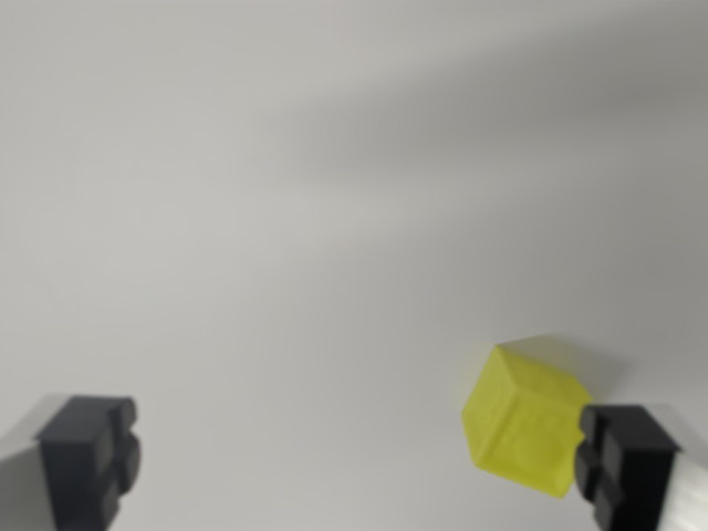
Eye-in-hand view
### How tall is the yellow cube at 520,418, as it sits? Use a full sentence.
In this pose, the height of the yellow cube at 520,418 is 5.6 cm.

